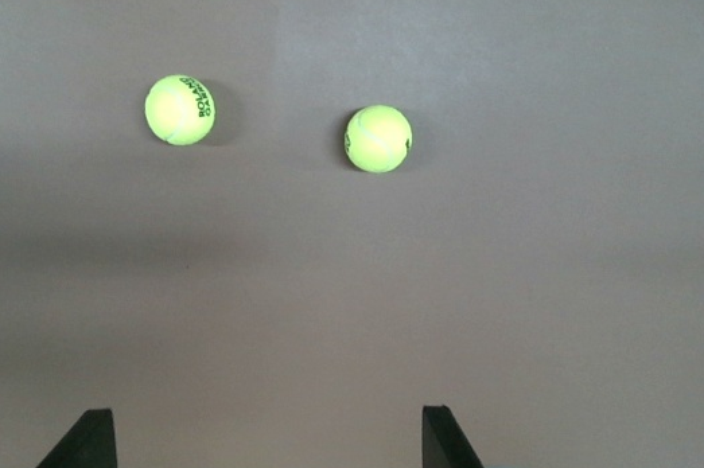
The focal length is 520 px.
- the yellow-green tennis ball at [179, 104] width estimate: 67mm
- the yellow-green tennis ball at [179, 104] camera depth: 489mm
